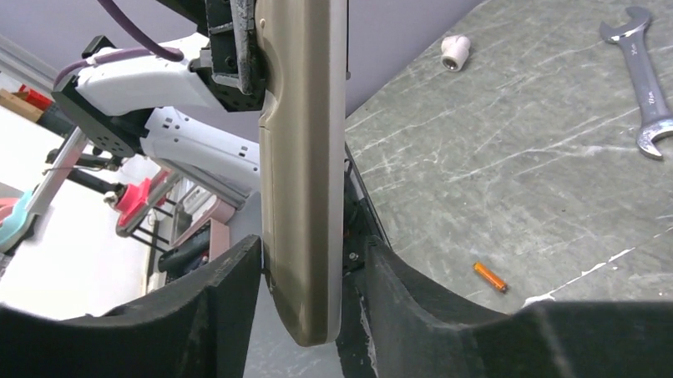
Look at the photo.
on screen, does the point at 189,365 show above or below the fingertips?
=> below
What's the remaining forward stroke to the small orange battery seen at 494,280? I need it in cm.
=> 10.2 centimeters
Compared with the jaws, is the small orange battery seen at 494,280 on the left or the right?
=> right
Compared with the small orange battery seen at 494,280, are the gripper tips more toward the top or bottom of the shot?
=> top
